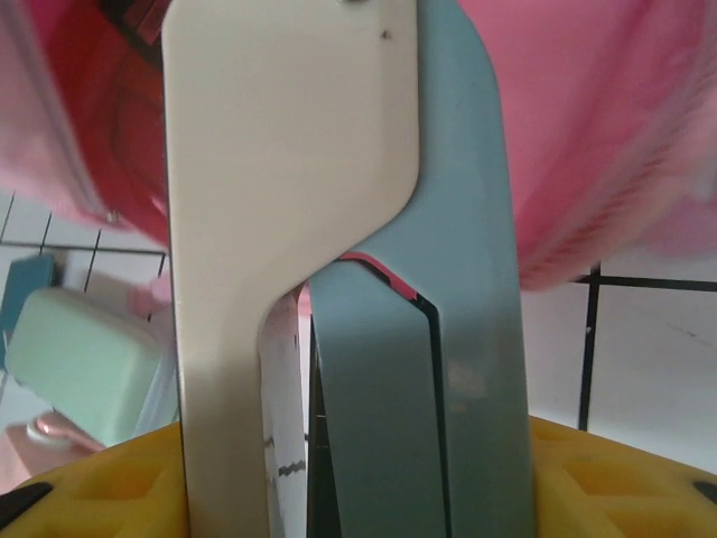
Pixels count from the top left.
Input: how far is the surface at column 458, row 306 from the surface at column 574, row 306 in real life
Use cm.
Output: 15.8 cm
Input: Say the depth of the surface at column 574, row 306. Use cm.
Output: 19.5 cm
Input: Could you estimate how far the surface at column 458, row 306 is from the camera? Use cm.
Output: 6.0 cm
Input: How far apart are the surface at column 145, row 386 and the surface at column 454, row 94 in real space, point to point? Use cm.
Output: 27.0 cm
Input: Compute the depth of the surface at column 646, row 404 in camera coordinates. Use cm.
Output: 17.4 cm
